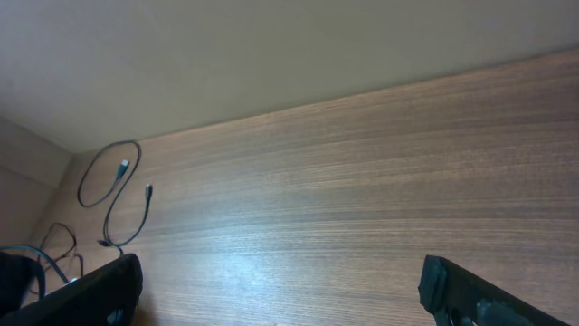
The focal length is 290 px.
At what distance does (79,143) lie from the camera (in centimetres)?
80.1

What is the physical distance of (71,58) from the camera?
20.73 inches

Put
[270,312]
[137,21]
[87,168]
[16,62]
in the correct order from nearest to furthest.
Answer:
1. [270,312]
2. [137,21]
3. [16,62]
4. [87,168]

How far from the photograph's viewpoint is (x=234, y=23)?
42.9 cm

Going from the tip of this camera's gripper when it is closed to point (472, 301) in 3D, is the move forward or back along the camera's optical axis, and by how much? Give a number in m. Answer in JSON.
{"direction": "back", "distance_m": 0.022}

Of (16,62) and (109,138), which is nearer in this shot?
(16,62)

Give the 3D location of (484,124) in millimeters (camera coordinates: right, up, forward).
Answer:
(273, 52, 401)

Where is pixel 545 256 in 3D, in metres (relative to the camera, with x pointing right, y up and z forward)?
(0.274, -0.100, 0.308)

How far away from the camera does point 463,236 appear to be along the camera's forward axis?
0.35 m

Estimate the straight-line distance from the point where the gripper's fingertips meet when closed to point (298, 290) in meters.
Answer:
0.33

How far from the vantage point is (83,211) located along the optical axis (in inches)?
27.57

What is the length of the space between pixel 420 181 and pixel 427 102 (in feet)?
0.44

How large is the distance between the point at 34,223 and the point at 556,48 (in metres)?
1.14

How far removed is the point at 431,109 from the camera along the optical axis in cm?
44.5

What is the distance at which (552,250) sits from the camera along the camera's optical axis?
308 mm

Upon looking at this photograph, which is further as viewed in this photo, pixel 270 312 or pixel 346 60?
pixel 346 60

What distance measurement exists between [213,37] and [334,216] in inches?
12.99

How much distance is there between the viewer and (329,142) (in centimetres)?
49.5

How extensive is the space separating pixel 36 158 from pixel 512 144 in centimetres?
104.1

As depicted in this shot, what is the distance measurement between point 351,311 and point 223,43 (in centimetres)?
42.4

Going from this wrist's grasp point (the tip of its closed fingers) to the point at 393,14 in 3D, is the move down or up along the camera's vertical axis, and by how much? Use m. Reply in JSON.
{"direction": "up", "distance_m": 0.233}

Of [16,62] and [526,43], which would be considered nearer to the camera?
[526,43]

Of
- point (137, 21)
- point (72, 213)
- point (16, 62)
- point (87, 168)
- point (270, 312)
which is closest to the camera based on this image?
point (270, 312)

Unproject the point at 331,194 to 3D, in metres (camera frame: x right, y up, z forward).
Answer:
(0.069, -0.049, 0.448)

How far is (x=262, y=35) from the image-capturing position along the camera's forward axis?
1.456 ft

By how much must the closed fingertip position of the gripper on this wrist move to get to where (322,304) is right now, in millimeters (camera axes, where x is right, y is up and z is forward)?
(47, -149, 282)

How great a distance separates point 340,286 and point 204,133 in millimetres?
433
